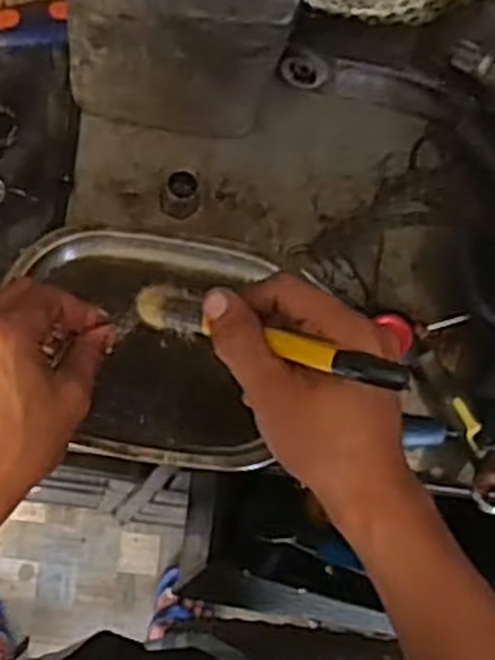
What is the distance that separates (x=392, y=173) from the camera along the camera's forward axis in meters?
0.641

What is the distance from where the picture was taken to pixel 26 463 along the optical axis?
41.6 cm

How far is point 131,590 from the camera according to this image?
1323 mm

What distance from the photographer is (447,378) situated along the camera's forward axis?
2.029 feet

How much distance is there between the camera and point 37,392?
0.419 meters

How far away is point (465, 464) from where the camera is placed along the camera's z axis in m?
0.597

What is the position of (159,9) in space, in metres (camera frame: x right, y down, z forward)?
(-0.051, -0.172, 0.485)

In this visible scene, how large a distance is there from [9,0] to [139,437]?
0.329 metres

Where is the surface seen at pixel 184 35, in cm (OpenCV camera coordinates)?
(-3.8, -16.4, 50.3)

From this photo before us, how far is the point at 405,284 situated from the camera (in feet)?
2.066

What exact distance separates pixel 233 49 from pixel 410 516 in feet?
0.917

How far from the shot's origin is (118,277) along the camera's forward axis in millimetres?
599

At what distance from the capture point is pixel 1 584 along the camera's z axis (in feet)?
4.198

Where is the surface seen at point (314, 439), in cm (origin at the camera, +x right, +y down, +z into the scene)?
(3.2, 5.6, 43.1)
